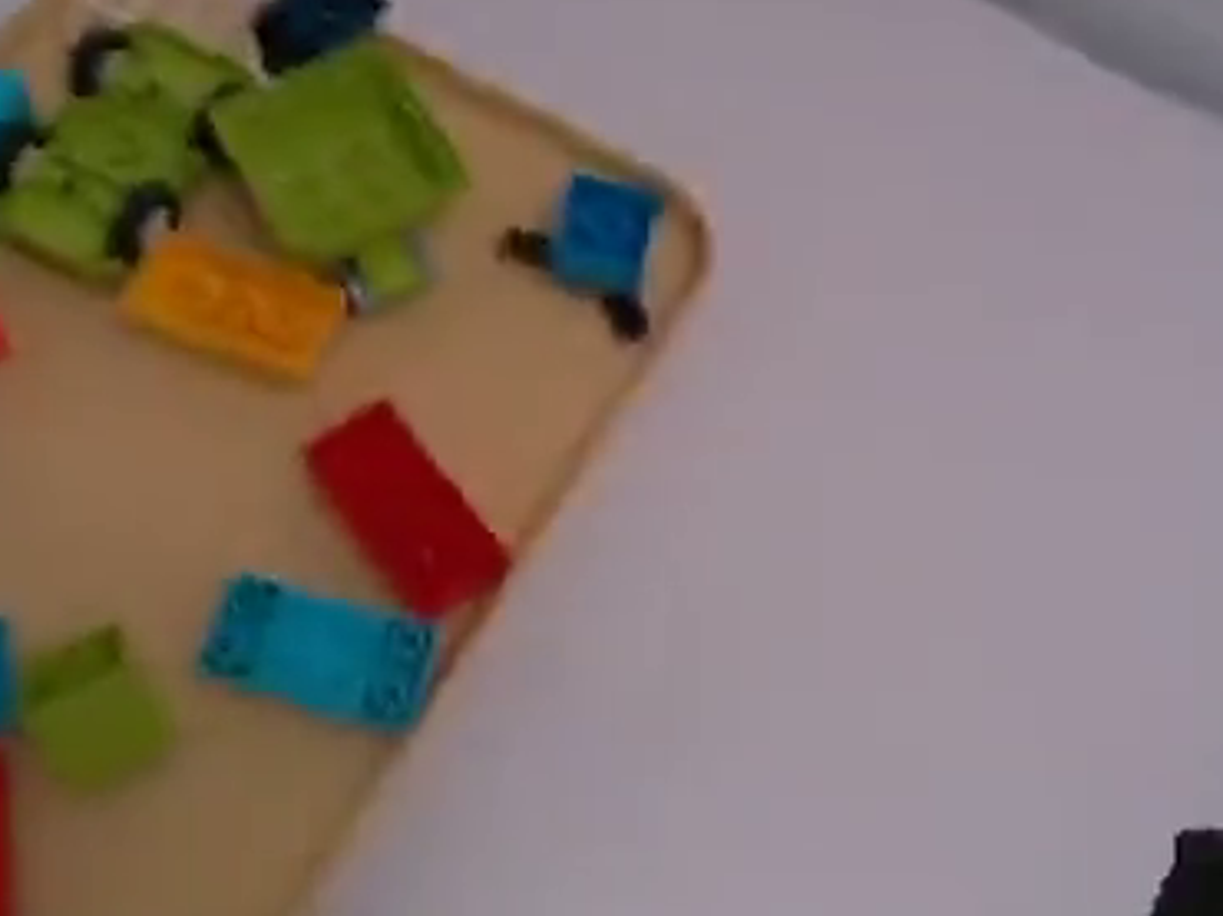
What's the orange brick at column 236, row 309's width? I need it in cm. 4 cm
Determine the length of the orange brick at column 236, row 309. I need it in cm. 7 cm
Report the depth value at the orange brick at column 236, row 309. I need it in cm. 41 cm
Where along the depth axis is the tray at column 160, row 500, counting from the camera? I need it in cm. 40 cm
